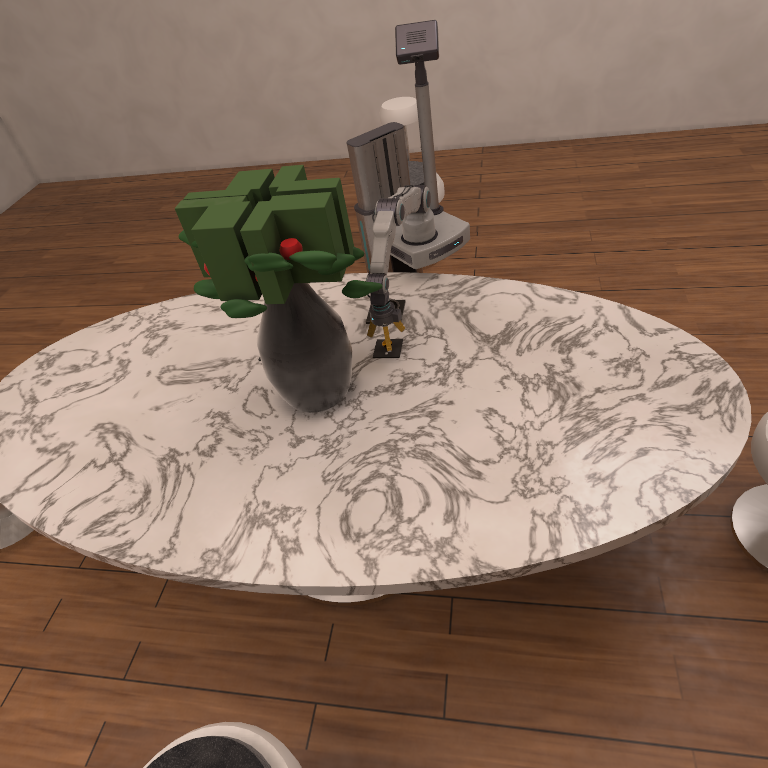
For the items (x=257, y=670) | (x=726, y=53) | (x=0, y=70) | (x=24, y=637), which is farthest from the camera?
(x=0, y=70)

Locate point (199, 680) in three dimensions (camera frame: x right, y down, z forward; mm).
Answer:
(-677, 1088, 2108)

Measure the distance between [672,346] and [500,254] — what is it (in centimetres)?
208.4

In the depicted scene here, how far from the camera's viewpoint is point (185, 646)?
7.246 feet

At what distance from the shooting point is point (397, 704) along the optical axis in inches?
76.94

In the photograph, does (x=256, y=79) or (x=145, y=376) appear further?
(x=256, y=79)

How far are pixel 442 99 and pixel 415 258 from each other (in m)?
3.258

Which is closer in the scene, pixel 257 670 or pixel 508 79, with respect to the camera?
pixel 257 670

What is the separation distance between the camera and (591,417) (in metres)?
1.740

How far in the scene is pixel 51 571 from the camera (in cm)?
254.4

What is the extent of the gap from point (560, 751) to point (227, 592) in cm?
134.6

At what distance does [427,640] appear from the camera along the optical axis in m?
2.093

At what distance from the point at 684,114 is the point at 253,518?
491.4 centimetres

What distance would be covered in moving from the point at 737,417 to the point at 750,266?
7.206ft

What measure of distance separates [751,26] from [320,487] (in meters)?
4.843

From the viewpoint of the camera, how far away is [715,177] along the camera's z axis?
13.664ft

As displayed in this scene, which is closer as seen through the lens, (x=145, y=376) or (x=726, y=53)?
(x=145, y=376)

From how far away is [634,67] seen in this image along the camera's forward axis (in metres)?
4.529

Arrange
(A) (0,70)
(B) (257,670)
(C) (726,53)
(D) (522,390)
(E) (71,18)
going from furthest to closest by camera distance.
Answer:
(A) (0,70)
(E) (71,18)
(C) (726,53)
(B) (257,670)
(D) (522,390)

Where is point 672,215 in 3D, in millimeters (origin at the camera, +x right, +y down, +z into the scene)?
(1951, -1140, 3886)

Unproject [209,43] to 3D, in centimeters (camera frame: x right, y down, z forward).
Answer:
(-148.0, -288.7, 487.2)

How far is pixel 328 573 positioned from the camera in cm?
149.3

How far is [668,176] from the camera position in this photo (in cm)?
427.4
